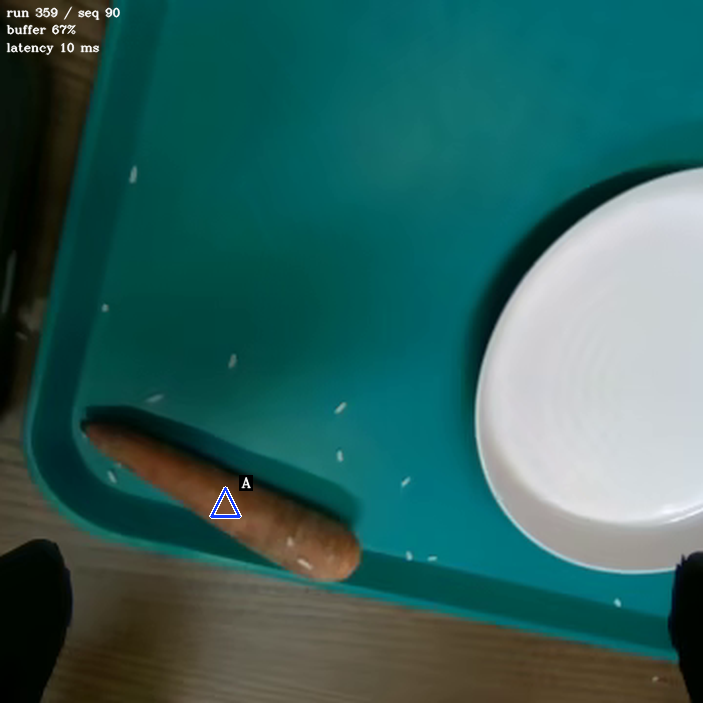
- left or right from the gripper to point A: Left.
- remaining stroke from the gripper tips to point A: 5 inches.
